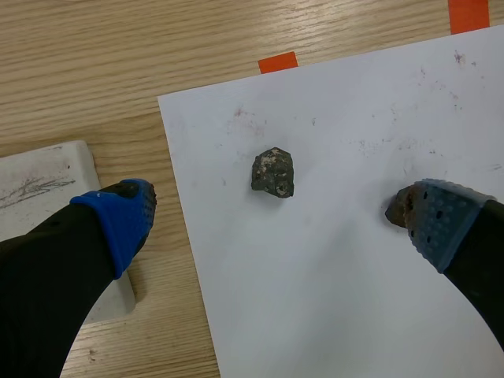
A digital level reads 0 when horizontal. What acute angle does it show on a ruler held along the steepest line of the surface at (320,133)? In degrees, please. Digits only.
0
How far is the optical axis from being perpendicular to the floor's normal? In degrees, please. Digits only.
83
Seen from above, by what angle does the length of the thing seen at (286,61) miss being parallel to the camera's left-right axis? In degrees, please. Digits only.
14
